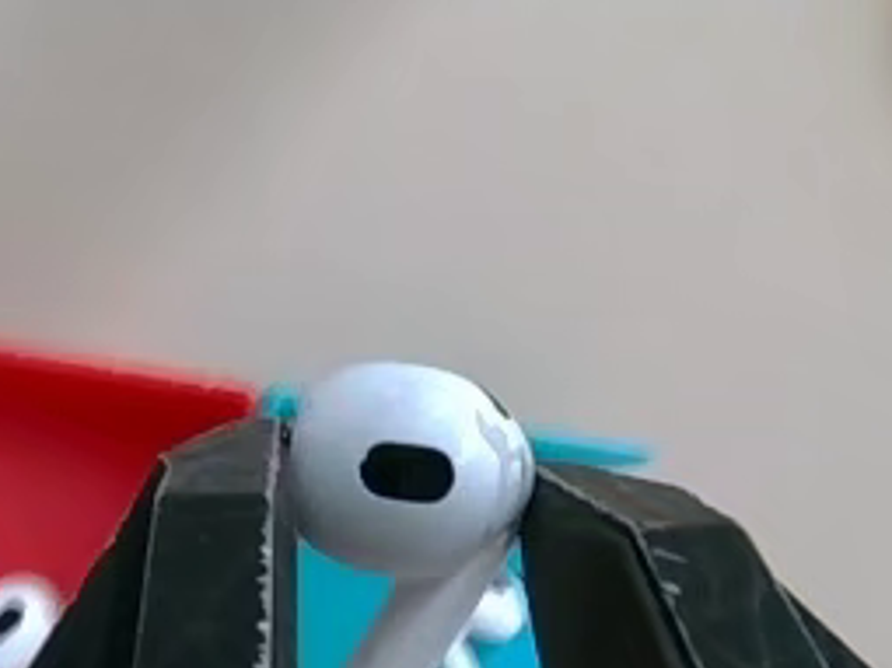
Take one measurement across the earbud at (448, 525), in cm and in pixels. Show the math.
Actual span ≈ 1.4 cm
Edges: (333, 555), (523, 507)
Span in the image = √((523 − 333)² + (555 − 507)²) = 196 px
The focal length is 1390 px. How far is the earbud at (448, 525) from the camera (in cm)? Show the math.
Distance from the camera = focal length × actual span / span in the image = 1390 × 1.4 / 196 = 9.9 cm
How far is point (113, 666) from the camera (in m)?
0.069
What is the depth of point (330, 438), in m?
0.098
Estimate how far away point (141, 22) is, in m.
0.253
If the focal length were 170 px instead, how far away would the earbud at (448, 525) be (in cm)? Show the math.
Distance from the camera = focal length × actual span / span in the image = 170 × 1.4 / 196 = 1.2 cm
